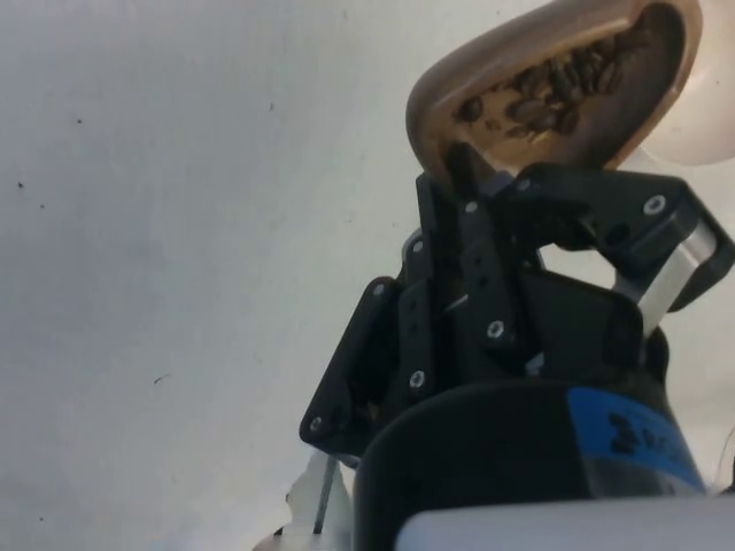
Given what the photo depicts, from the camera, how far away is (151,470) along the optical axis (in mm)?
629

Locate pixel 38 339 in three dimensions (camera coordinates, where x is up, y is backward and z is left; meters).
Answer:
(-0.039, -0.524, 0.247)

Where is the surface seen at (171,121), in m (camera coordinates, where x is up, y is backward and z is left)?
(0.103, -0.433, 0.122)

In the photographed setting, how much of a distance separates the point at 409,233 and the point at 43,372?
30.3 centimetres

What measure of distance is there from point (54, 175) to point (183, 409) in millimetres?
228

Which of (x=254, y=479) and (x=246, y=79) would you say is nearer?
(x=246, y=79)

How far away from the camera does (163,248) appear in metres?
0.489

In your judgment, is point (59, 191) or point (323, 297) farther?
point (323, 297)

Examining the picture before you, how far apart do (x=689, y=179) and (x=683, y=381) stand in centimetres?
22.1

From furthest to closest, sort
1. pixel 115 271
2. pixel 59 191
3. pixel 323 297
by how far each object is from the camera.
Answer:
pixel 323 297 > pixel 115 271 > pixel 59 191

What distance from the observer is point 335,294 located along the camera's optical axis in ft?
1.746

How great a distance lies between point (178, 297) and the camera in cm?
51.6

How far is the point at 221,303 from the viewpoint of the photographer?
1.720 ft

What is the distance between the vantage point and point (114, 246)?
48.3cm

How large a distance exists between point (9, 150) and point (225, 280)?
16.1 cm

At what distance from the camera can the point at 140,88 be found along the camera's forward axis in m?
0.418

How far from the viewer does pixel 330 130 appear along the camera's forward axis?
17.68 inches

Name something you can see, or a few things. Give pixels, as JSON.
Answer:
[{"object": "cup", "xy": [550, 86]}]
